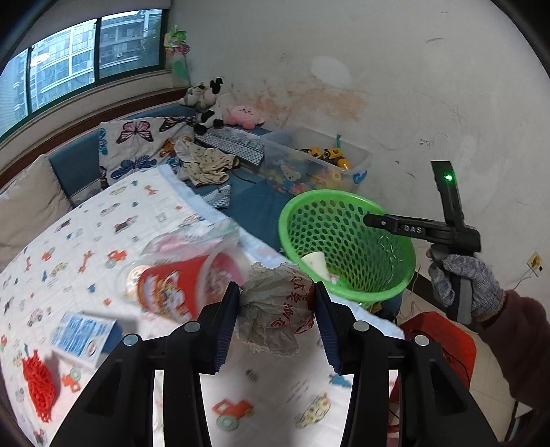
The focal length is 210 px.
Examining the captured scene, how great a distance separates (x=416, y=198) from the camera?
809 mm

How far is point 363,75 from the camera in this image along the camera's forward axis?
0.66 meters

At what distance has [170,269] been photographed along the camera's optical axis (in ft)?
0.58

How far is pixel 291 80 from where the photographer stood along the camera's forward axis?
88.0 centimetres

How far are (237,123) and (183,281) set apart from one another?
115.4 centimetres

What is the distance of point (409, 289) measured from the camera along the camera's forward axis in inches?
41.35

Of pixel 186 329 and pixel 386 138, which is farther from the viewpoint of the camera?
pixel 386 138

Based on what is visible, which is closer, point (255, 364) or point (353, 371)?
point (353, 371)

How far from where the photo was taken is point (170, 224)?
343mm

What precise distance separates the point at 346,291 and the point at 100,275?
1.220 ft

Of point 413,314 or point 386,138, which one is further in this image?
point 413,314

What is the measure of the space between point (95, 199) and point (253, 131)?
90.0cm

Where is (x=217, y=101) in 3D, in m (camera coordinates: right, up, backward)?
(-0.342, 0.793, -1.054)

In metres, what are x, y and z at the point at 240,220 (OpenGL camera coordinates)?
(-0.132, 0.052, -0.810)

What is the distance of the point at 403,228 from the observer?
22.0 cm

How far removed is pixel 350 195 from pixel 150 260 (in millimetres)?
409

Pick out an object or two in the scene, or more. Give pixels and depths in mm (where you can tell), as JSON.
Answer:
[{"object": "counter", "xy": [172, 213], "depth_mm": 364}, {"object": "red-printed clear cup", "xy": [178, 289]}, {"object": "blue-and-white carton", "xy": [80, 337]}]

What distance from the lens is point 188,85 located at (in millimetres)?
1282
